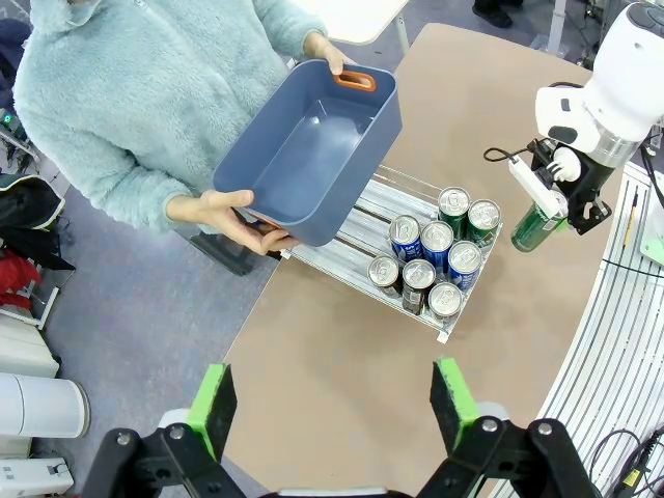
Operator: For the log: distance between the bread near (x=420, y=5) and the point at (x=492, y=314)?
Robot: I don't see the bread anywhere in the frame.
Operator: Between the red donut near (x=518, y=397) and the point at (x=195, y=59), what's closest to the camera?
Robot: I'd need a view that shows the red donut, and this one doesn't.
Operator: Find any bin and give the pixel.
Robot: (x=312, y=156)
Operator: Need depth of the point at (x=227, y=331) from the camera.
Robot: 69.7 inches.
